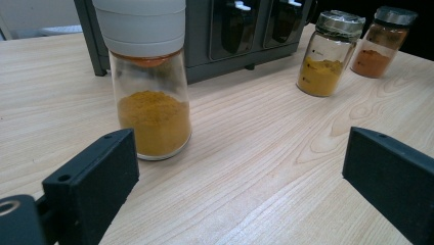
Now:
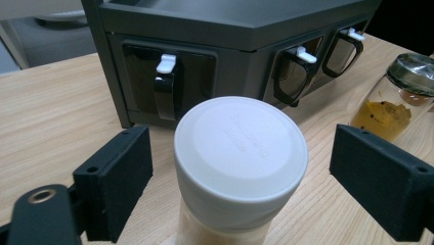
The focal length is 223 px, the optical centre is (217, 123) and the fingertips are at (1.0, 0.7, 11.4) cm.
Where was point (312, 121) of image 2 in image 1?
[264, 79]
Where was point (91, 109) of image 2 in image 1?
[71, 64]
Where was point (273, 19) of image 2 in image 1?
out of view
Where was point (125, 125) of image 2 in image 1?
[98, 72]
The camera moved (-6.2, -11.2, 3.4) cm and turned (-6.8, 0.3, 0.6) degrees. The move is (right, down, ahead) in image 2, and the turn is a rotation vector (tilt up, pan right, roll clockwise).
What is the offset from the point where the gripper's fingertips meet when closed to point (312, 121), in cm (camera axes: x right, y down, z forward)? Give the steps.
Same point in image 1: (264, 79)
Lens distortion: small
With the camera's turn undone = (264, 79) rotated by (6.8, -0.3, -0.6) degrees = (264, 50)
Parallax in y = 50 - 121 = -71 px
Pixels from centre = 50 - 123 = -73 px
Depth = (focal length * move down - pixels from centre * move ahead) / parallax = (223 * (-11.2) - (-73) * 3.4) / (-71) = (-2497.6 - (-248.2)) / (-71) = -2249.4 / (-71) = 31.7 cm
Right of the camera = (x - centre x) * depth / focal length = (312 - 217) * 31.7 / 223 = 13.5 cm
Down from the camera = (y - centre y) * depth / focal length = (121 - 123) * 31.7 / 223 = -0.3 cm
Offset = (right, down, depth) - fingertips = (13.5, -0.3, 31.7) - (1.0, 0.7, 11.4) = (12.5, -1.0, 20.3) cm
Between the fingers? no
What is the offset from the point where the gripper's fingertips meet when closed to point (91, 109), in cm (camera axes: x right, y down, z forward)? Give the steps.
Same point in image 1: (71, 64)
Lens distortion: small
With the camera's turn undone = (71, 64) rotated by (6.8, -0.3, -0.6) degrees = (63, 36)
Parallax in y = 36 - 109 = -73 px
Pixels from centre = 36 - 123 = -87 px
Depth = (focal length * move down - pixels from centre * move ahead) / parallax = (223 * (-11.2) - (-87) * 3.4) / (-73) = (-2497.6 - (-295.8)) / (-73) = -2201.8 / (-73) = 30.2 cm
Right of the camera = (x - centre x) * depth / focal length = (91 - 217) * 30.2 / 223 = -17.1 cm
Down from the camera = (y - centre y) * depth / focal length = (109 - 123) * 30.2 / 223 = -1.9 cm
Offset = (right, down, depth) - fingertips = (-17.1, -1.9, 30.2) - (1.0, 0.7, 11.4) = (-18.1, -2.6, 18.8) cm
Between the fingers? no
